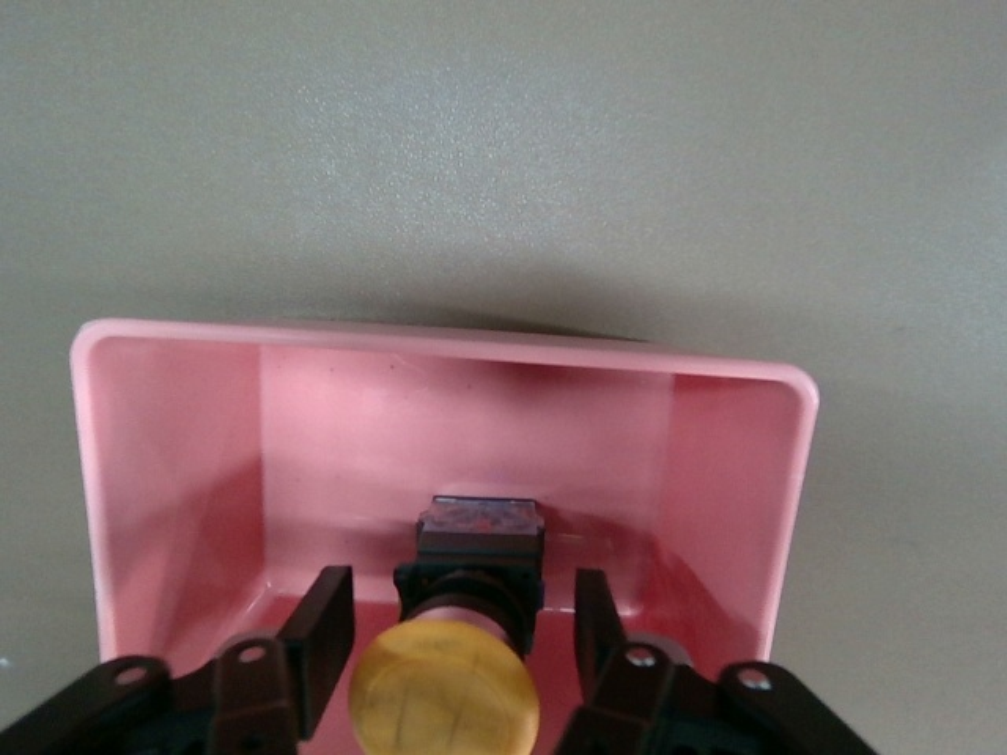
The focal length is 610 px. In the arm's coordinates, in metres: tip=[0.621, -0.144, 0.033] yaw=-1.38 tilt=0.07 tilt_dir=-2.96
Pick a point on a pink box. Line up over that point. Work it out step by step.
Pink box: pixel (257, 455)
Going straight down, the gripper lands at: (467, 601)
Error right in the image ≈ -0.065 m
Error up in the image ≈ 0.033 m
Image right, in the arm's axes = (cos(yaw), sin(yaw)) = (cos(-1.38), sin(-1.38)) = (0.190, -0.982)
Image up, in the arm's axes = (-sin(yaw), cos(yaw)) = (0.982, 0.190)
Move = error right × image right + error up × image up = -0.065 × (0.190, -0.982) + 0.033 × (0.982, 0.190) = (0.020, 0.070) m
Target = tip + move = (0.621, -0.144) + (0.020, 0.070) = (0.641, -0.074) m
Distance to move = √(0.020² + 0.070²) = 0.073 m
Already lined up (within 0.02 m)? 0.073 ≥ 0.02, so no
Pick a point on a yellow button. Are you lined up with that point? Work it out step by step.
Yellow button: pixel (438, 685)
Going straight down, the gripper lands at: (467, 601)
Error right in the image ≈ -0.002 m
Error up in the image ≈ 0.011 m, after correcting for the viewing angle (in raw pixels, the point is below the landing spot)
Image right, in the arm's axes = (cos(yaw), sin(yaw)) = (cos(-1.38), sin(-1.38)) = (0.190, -0.982)
Image up, in the arm's axes = (-sin(yaw), cos(yaw)) = (0.982, 0.190)
Move = error right × image right + error up × image up = -0.002 × (0.190, -0.982) + 0.011 × (0.982, 0.190) = (0.010, 0.004) m
Target = tip + move = (0.621, -0.144) + (0.010, 0.004) = (0.631, -0.140) m
Distance to move = √(0.010² + 0.004²) = 0.011 m
Lined up (within 0.02 m)? 0.011 < 0.02, so yes
